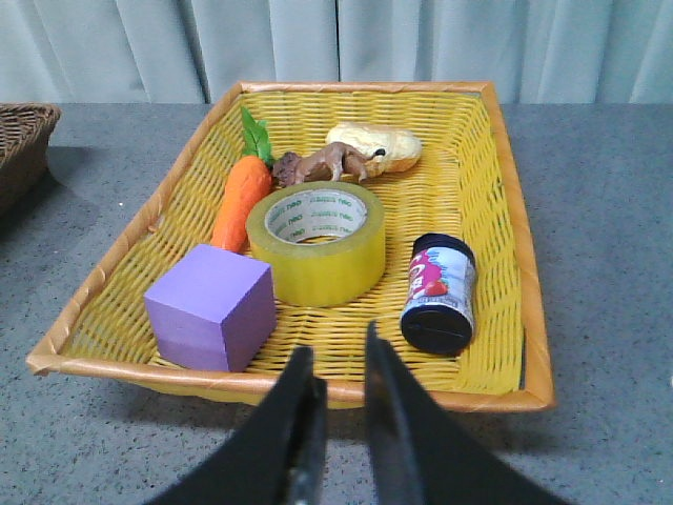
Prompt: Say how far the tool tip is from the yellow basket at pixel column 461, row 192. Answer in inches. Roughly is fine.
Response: ~16 in

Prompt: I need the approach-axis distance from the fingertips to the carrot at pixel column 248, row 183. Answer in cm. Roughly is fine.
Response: ~37 cm

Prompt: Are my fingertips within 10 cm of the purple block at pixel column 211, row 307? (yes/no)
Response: no

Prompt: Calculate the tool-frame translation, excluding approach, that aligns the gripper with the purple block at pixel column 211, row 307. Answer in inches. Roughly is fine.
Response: left: 3 in / down: 3 in

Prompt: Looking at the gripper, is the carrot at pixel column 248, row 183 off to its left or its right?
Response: left

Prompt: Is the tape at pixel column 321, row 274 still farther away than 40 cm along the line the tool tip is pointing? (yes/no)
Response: no

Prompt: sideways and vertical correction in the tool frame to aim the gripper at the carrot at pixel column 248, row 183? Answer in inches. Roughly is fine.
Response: left: 3 in / down: 2 in

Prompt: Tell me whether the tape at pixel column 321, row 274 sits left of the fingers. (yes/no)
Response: yes

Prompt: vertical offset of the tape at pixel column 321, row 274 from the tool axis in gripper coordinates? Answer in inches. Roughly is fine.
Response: down: 3 in

